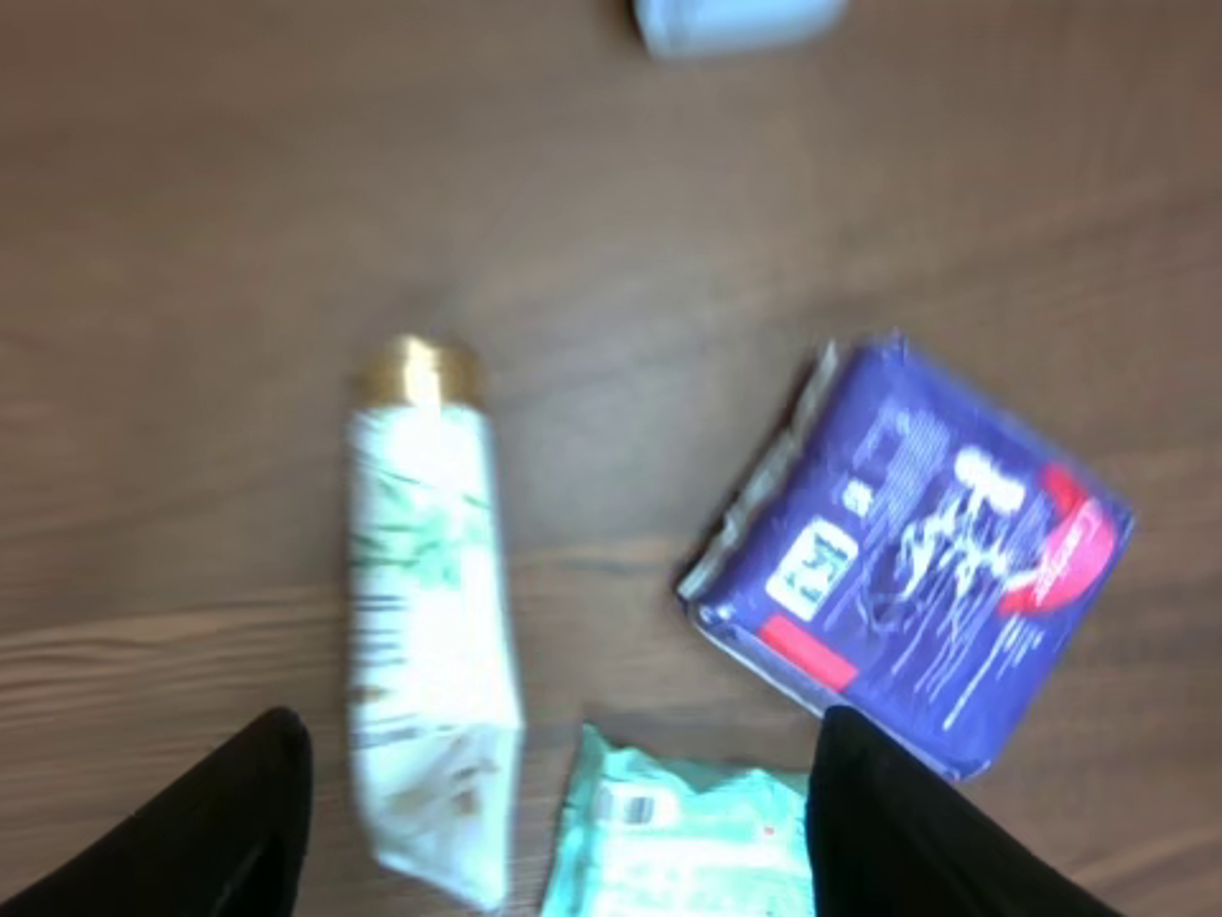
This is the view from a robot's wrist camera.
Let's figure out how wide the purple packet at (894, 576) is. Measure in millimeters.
131 millimetres
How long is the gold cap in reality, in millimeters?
44 millimetres
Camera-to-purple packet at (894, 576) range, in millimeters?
300 millimetres
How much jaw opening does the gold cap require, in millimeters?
26 millimetres
